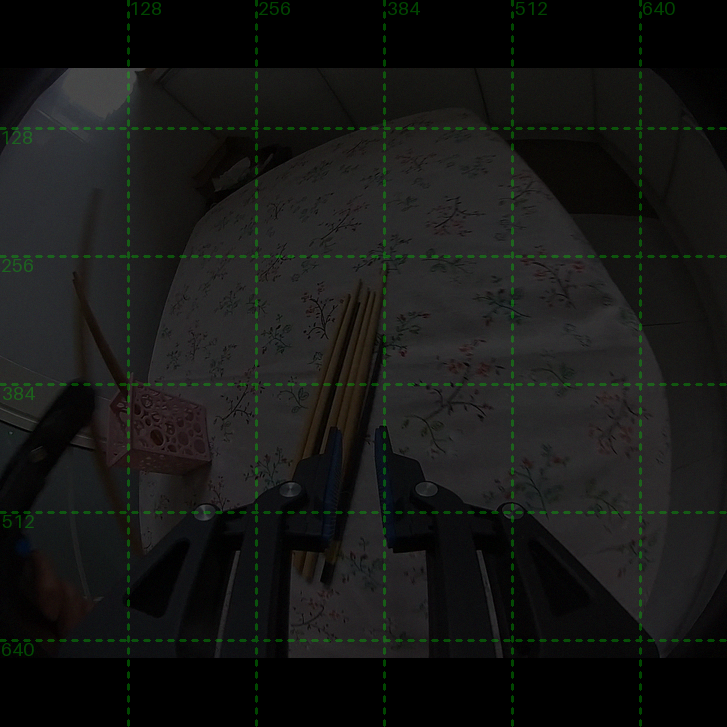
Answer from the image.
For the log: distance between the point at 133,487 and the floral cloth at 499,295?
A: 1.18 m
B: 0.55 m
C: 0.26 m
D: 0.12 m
B
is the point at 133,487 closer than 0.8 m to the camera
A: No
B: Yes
B
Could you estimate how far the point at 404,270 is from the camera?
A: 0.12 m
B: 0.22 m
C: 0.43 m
B
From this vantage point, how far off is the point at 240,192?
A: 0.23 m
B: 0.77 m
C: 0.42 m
C
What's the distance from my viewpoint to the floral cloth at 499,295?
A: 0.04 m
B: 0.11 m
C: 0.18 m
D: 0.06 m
C
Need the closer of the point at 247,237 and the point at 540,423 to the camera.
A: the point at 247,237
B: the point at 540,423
B
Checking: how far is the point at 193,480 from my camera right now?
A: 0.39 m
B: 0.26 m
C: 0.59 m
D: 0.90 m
B
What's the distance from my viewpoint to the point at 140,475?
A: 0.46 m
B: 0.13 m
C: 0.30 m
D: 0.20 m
C
